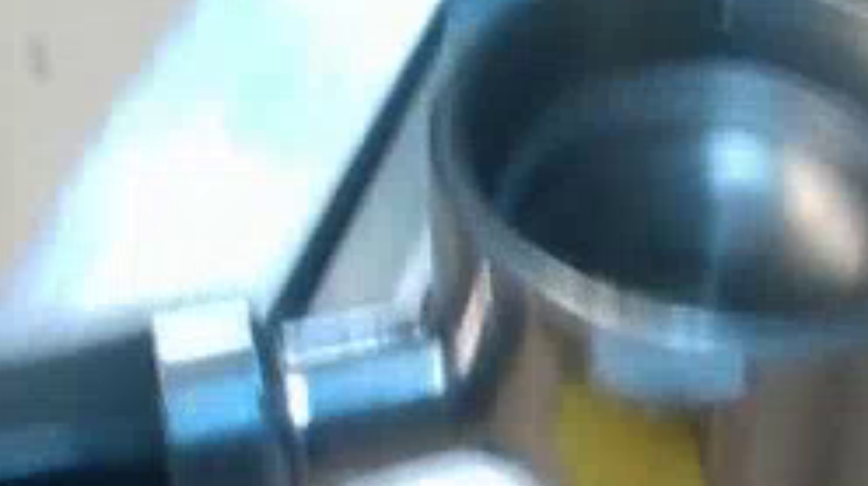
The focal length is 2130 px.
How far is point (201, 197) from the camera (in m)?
0.386
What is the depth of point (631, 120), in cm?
27.0
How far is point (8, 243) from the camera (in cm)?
45.3
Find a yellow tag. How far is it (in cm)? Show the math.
Position in the image: (631, 459)
Opposite edges: (558, 446), (704, 483)
Size in the image = sqrt((704 - 558)**2 + (483 - 446)**2) = 151 px
True size ~ 1.6 cm
Distance from the camera = focal length * true size / size in the image = 2130 * 1.6 / 151 = 22.6 cm
